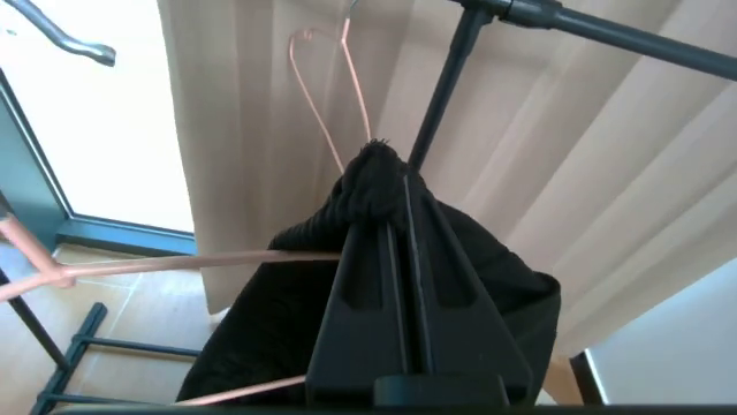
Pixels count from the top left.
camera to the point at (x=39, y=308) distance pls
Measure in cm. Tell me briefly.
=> Around 113.5 centimeters.
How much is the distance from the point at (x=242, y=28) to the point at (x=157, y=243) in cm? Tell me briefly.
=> About 102.6 centimeters apart.
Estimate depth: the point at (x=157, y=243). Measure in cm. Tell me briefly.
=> Roughly 133.0 centimeters from the viewpoint.
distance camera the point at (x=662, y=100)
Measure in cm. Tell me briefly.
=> The point at (x=662, y=100) sits about 60.3 centimeters away.
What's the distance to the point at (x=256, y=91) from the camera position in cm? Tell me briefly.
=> 64.9 centimeters from the camera.
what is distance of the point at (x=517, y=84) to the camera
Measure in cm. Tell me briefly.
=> It's about 60.9 centimeters away.
